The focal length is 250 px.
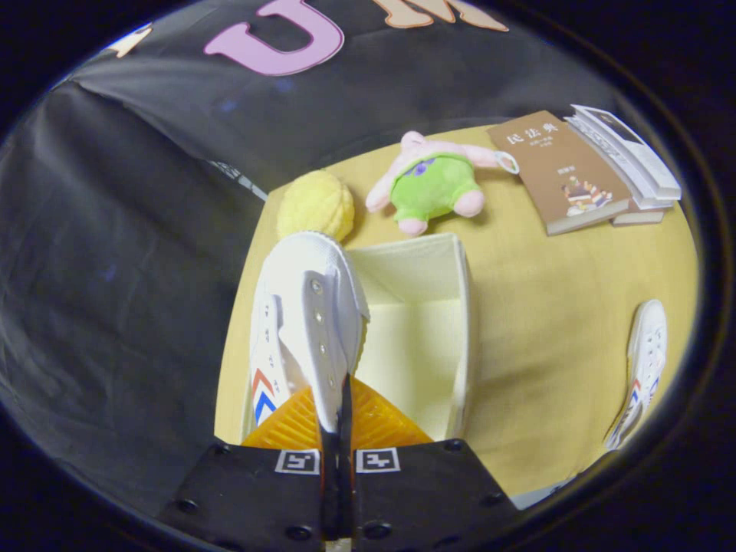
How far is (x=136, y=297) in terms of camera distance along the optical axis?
1.382ft

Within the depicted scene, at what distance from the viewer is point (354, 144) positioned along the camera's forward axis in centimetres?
63.9

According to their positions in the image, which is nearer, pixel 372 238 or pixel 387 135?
pixel 372 238

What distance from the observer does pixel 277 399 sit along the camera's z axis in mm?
119

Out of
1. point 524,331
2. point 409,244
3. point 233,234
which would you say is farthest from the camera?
point 233,234

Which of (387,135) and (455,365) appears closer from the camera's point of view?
(455,365)

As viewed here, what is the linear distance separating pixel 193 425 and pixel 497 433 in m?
0.742

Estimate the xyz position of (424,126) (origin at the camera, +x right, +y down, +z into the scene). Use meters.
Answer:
(0.170, -0.473, 0.566)

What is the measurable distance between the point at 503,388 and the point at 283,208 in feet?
1.608

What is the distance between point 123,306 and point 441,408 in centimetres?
70.1

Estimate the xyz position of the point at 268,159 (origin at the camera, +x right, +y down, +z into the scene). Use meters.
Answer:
(-0.295, -0.420, 0.661)

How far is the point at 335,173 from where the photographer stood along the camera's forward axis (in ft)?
1.917

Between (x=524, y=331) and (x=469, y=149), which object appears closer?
(x=524, y=331)

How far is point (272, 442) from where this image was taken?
0.236 feet

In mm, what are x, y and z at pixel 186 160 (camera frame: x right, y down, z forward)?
(-546, -429, 553)

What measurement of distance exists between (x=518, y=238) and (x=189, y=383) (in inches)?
32.41

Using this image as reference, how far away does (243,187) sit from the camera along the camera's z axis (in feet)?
2.533

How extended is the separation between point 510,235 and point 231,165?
80.1cm

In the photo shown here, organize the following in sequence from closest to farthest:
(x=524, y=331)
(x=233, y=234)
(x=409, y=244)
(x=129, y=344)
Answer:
(x=409, y=244) → (x=524, y=331) → (x=129, y=344) → (x=233, y=234)

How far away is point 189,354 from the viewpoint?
20.48 inches

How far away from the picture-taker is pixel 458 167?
0.295m

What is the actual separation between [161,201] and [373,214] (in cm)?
58.4

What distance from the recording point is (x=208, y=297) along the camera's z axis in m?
0.614
